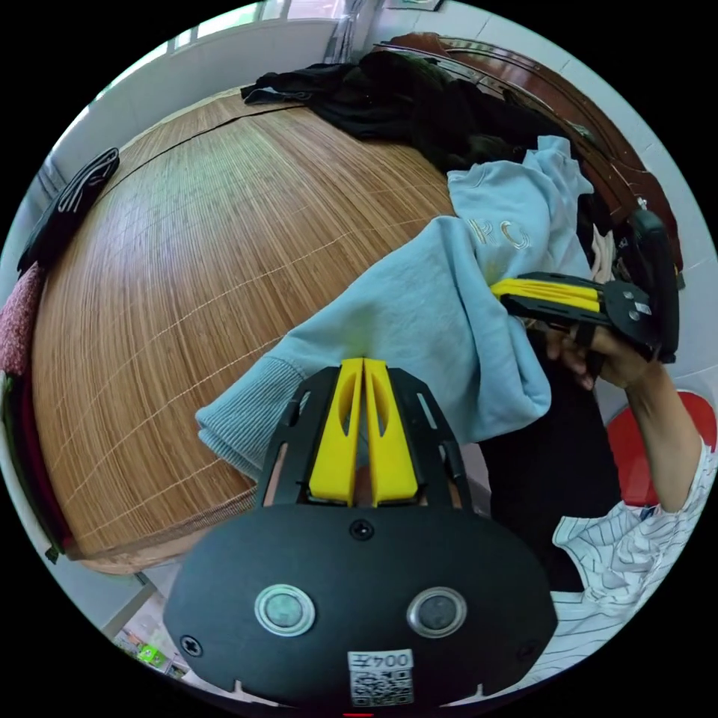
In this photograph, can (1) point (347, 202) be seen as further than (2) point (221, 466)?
Yes

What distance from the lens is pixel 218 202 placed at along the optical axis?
6.29 inches

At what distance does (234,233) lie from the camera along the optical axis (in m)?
0.16

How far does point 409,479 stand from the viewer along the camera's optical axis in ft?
0.21

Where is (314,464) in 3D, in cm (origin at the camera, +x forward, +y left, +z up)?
(6.8, 1.7, -3.5)

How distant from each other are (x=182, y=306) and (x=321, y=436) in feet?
0.56

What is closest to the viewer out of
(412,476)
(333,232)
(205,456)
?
(412,476)

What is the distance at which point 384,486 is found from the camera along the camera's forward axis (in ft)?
0.20

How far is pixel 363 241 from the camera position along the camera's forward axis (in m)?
0.18

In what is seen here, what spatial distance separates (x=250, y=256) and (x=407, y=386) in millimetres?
171

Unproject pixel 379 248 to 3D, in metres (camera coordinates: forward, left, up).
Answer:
(0.179, -0.015, 0.110)

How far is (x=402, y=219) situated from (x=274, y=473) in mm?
248

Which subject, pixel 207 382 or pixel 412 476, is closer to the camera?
pixel 412 476

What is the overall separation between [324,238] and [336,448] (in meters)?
0.18

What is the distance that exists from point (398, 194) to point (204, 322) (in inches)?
10.00

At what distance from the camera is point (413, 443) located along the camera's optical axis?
0.244ft

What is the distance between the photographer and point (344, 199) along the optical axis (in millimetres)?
187

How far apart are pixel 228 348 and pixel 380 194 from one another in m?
0.23

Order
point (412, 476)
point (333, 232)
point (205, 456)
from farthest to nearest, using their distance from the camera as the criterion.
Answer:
point (333, 232), point (205, 456), point (412, 476)

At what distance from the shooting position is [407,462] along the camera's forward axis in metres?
0.07

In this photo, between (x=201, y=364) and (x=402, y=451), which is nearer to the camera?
(x=402, y=451)

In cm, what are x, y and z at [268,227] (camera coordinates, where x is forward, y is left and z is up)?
(16.4, 9.2, 13.3)

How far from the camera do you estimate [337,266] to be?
16.8 centimetres
